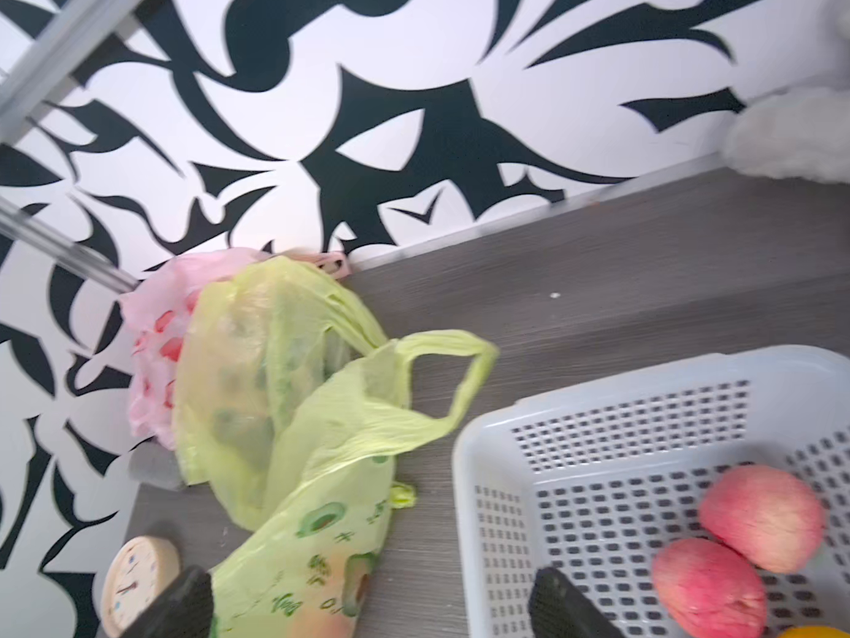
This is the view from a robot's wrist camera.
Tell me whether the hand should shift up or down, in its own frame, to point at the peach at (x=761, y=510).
down
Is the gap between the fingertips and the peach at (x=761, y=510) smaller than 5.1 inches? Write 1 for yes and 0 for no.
0
